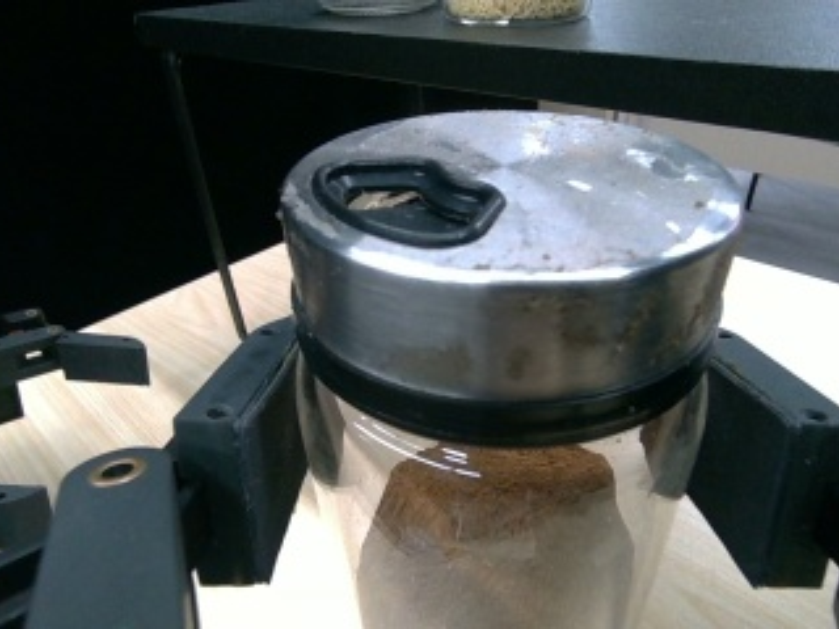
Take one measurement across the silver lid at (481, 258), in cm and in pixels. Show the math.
True span: about 4.1 cm
Opposite edges: (292, 258), (730, 258)
Span in pixels = 730 - 292 = 438 px
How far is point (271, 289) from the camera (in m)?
0.49
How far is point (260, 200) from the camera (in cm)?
127.0
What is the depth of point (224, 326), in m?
0.44
